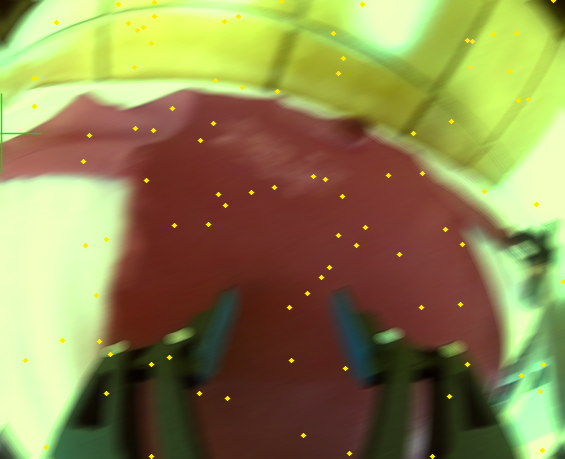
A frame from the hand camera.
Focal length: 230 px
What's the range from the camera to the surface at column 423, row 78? 36.7 centimetres
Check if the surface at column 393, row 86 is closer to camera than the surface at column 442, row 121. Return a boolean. true
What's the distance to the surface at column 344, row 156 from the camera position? 24.0 centimetres
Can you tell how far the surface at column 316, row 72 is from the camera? 37.5 centimetres
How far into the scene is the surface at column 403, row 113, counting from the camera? 45.8 centimetres
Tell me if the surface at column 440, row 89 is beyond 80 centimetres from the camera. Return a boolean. false
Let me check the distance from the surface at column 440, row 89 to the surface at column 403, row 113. 13.4 centimetres
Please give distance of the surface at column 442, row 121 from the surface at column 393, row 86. 21.3 centimetres
